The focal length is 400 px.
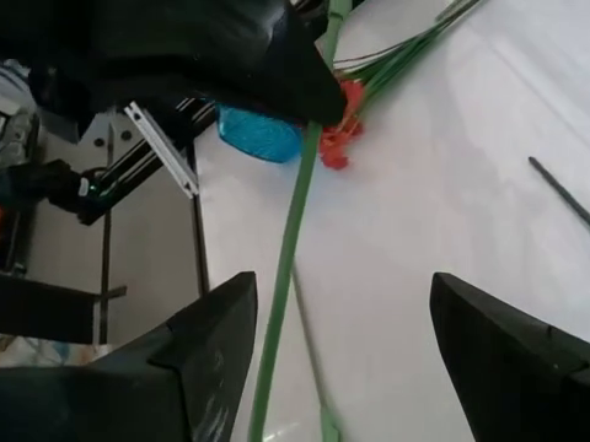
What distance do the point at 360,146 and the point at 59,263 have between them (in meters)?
2.869

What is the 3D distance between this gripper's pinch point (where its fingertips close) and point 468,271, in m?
0.239

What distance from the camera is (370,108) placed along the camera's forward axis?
1.452ft

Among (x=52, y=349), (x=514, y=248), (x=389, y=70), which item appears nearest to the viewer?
(x=514, y=248)

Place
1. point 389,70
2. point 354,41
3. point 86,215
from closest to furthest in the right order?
point 389,70
point 354,41
point 86,215

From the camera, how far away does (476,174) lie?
1.110ft

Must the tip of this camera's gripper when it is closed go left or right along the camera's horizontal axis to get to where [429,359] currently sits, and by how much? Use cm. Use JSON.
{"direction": "right", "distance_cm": 9.1}

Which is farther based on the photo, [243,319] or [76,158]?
[76,158]

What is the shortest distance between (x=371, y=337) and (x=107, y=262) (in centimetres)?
231.2

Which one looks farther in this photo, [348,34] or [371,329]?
[348,34]

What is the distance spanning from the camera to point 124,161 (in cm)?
72.0

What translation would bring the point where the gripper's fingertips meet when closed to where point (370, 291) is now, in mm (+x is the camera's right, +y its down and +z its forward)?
(54, 45, 250)

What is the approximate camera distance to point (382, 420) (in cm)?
30.9

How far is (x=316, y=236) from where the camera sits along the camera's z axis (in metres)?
0.420

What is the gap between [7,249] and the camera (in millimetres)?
3079

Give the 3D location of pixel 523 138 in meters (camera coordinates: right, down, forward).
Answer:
(0.191, -0.070, 0.325)

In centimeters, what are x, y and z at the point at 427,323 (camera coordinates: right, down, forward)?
(10.7, 8.3, 31.7)

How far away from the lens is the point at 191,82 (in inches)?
5.24

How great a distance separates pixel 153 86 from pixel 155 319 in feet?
6.156

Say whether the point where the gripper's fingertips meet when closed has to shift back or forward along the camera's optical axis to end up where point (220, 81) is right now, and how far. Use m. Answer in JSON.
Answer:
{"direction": "forward", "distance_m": 0.020}

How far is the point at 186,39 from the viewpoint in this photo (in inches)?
4.57

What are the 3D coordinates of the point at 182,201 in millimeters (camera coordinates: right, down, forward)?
(-170, -29, 609)

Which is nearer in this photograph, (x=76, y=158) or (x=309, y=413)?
(x=309, y=413)

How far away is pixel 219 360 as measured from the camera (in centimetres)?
7.4

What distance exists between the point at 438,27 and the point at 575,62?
146mm

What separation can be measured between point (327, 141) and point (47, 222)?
132.89 inches

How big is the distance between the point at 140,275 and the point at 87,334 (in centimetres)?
42.8
